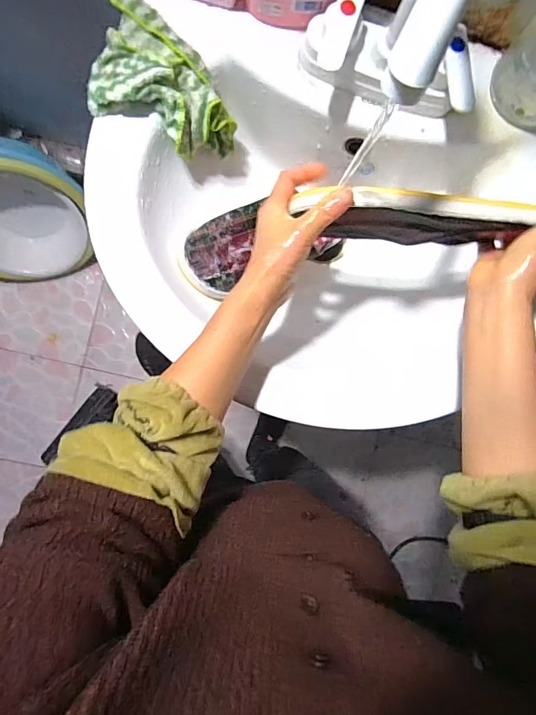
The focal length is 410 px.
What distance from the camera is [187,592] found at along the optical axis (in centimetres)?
23.1

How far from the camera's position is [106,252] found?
405 millimetres

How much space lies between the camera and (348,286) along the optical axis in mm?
561

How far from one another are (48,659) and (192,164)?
17.86 inches

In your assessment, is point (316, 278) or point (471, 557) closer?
point (471, 557)

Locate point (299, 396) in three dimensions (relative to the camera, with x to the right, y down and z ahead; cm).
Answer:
(3.3, 3.9, 41.7)

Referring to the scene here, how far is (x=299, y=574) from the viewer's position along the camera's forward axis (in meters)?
0.280

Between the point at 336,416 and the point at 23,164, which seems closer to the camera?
the point at 336,416

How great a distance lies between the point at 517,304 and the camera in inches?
12.26

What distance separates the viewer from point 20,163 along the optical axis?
38.24 inches

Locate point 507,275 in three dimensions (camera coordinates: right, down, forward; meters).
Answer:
(0.190, -0.065, 0.317)

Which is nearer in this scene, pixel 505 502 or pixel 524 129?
pixel 505 502

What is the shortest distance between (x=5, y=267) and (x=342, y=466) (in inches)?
42.25

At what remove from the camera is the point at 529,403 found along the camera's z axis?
0.974 ft

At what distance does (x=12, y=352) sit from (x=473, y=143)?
3.994ft

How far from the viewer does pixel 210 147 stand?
467 mm

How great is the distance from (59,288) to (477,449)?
3.868ft

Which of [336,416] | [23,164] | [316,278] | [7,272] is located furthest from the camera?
[7,272]

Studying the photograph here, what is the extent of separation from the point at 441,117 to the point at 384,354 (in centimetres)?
25.8

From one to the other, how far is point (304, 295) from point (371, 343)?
0.117m

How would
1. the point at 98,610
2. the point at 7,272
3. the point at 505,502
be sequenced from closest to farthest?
1. the point at 98,610
2. the point at 505,502
3. the point at 7,272

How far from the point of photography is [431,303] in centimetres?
52.1

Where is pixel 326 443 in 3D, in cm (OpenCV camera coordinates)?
(17.8, 25.6, 122.8)
